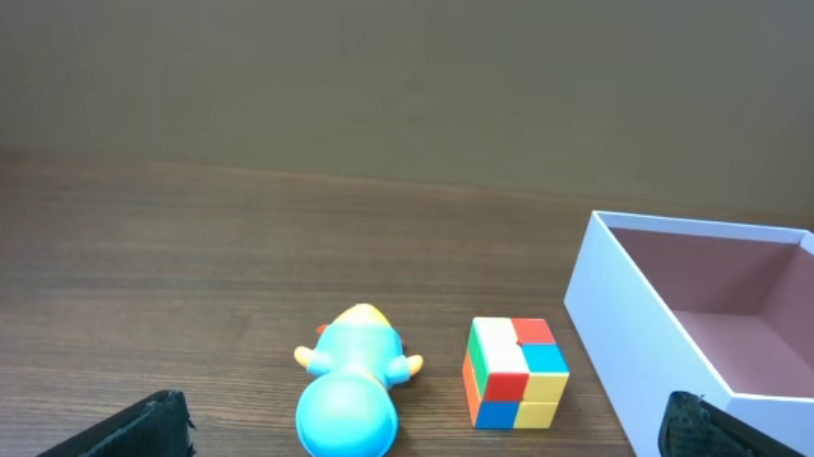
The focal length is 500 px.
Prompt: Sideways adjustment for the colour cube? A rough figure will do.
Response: right by 5 cm

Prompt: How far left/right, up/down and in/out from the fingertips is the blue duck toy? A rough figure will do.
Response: left by 4 cm; down by 12 cm; forward by 11 cm

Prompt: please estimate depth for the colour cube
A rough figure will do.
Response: approximately 28 cm

